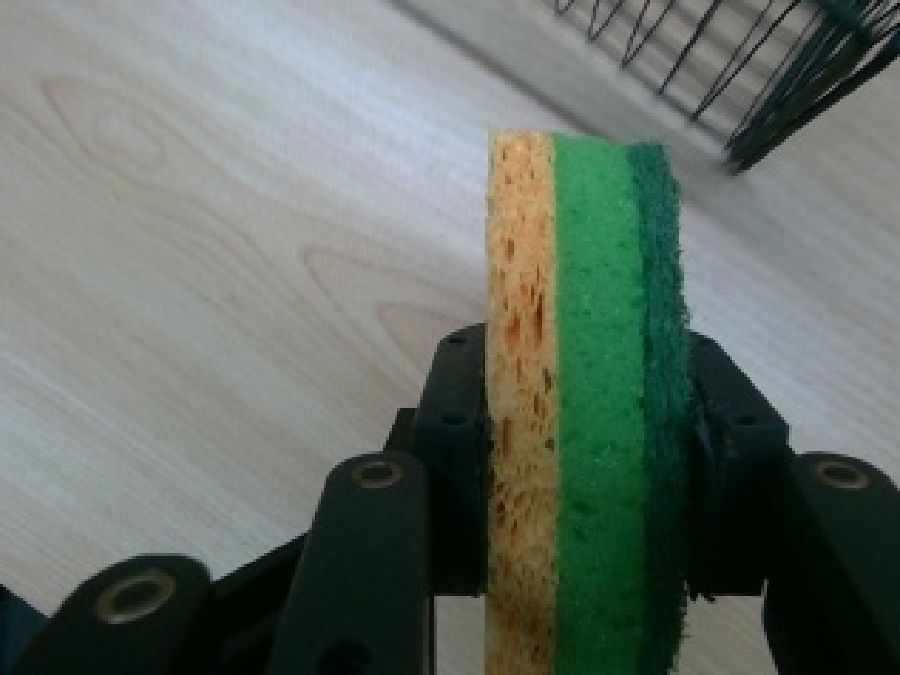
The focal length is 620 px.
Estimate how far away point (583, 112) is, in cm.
19.1
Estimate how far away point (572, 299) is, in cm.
8.0
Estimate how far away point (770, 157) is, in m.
0.191
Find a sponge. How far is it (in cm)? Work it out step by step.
Position in the image: (586, 350)
Edges: (489, 404), (688, 404)
Span in pixels = 688 - 489 = 199 px
True span ≈ 2.6 cm
Depth = focal length * true span / span in pixels = 620 * 2.6 / 199 = 8.1 cm
